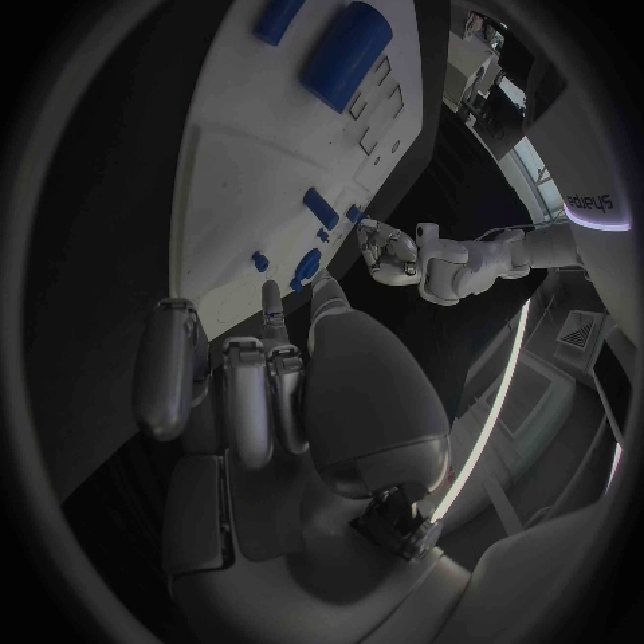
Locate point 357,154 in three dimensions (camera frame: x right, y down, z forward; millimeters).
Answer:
(51, -174, 193)

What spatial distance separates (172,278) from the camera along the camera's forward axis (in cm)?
11.6

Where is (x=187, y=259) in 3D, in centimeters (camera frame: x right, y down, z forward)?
(-9.0, -3.4, 10.1)

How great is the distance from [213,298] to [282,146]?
5.48 inches

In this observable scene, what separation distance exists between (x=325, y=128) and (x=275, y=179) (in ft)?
0.215

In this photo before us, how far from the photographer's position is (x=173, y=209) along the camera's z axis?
0.085 metres

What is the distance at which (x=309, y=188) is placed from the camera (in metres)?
0.158

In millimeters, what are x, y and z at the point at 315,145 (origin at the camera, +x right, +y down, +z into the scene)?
(-2, -131, 136)

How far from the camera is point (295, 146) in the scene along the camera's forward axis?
0.123m

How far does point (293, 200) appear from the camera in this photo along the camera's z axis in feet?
0.502

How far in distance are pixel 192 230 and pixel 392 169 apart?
381 millimetres

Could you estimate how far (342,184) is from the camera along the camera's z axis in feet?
0.731

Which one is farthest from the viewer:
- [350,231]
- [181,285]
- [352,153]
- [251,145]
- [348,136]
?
[350,231]

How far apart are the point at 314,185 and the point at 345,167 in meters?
0.071

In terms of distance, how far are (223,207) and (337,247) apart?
360 millimetres

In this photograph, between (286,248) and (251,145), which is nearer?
(251,145)

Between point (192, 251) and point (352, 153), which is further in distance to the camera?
point (352, 153)

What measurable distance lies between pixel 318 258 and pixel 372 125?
0.211 m

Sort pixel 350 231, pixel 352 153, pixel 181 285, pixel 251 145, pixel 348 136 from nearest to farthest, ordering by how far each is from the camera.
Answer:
pixel 251 145, pixel 181 285, pixel 348 136, pixel 352 153, pixel 350 231

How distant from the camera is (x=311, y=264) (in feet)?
1.063

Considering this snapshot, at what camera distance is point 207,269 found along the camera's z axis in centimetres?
12.4

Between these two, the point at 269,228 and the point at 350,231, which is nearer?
the point at 269,228

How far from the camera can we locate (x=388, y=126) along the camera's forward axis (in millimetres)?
175
